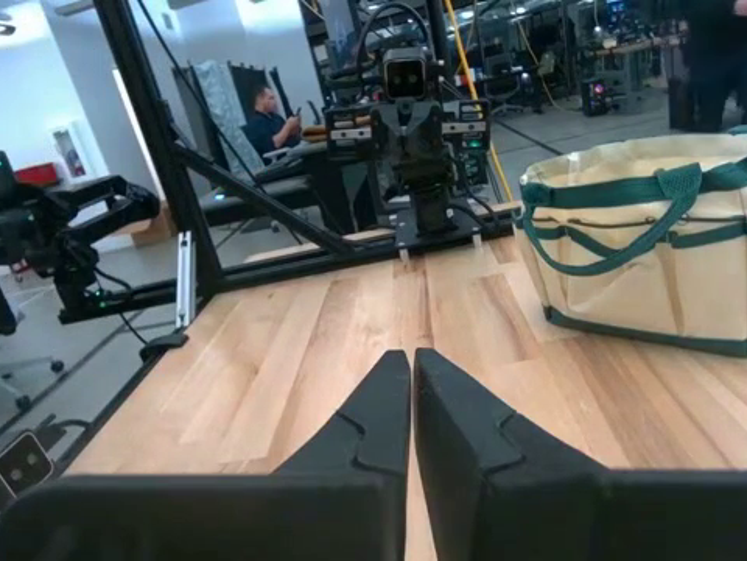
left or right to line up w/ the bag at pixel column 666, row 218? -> right
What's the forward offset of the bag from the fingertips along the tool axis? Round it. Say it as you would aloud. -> twenty-four centimetres
